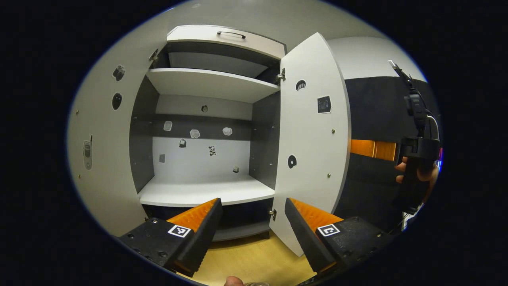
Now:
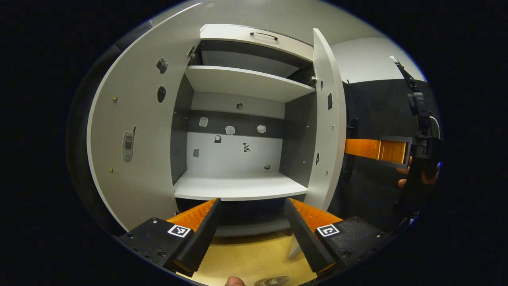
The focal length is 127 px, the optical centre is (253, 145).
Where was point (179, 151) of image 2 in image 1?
[144, 157]
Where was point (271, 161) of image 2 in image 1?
[239, 164]
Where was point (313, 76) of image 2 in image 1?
[279, 74]
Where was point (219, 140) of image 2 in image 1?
[184, 145]
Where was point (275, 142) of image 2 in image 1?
[243, 144]
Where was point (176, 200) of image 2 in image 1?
[143, 207]
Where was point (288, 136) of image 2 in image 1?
[255, 138]
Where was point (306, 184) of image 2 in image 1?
[274, 187]
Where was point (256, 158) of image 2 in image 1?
[224, 161]
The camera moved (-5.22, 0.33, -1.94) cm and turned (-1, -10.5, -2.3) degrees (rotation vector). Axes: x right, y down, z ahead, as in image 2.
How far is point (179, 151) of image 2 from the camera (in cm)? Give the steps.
Match in image 1: (144, 157)
Lens distortion: too large to triangulate
Depth: about 42.7 cm
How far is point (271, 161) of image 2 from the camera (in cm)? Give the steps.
Match in image 1: (239, 164)
Lens distortion: small
With the camera's turn undone = (239, 164) rotated by (1, 10.5, 2.3) degrees = (262, 162)
Disparity in x = 262 - 271 = -9 px, too small to triangulate
Depth: about 65.8 cm
